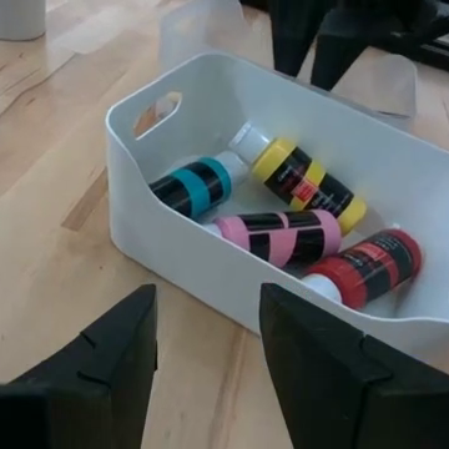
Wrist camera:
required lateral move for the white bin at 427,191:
right
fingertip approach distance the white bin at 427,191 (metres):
0.147
